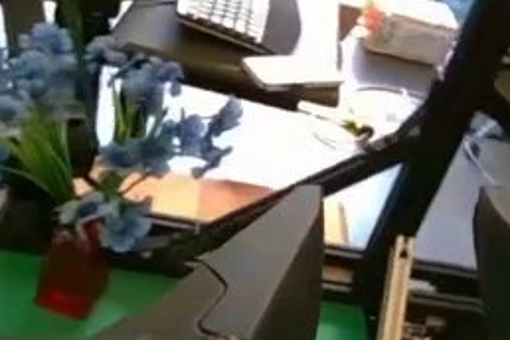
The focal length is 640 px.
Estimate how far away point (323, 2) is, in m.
1.241
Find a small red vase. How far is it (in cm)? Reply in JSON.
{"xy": [74, 263], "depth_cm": 59.2}
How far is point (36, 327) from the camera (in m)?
0.575
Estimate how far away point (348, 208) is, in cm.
83.1
